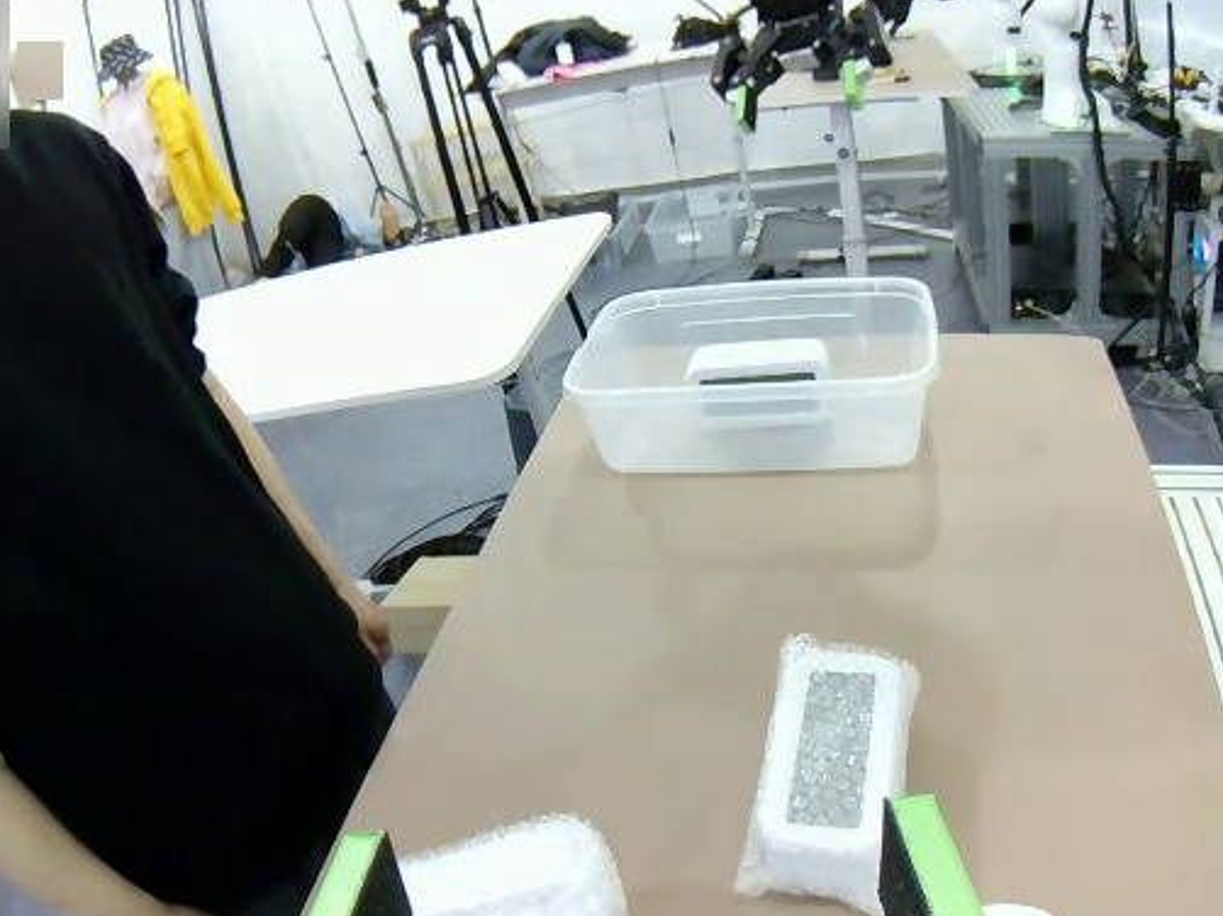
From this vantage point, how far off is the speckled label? approximately 48.0 cm
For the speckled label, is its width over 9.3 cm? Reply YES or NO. NO
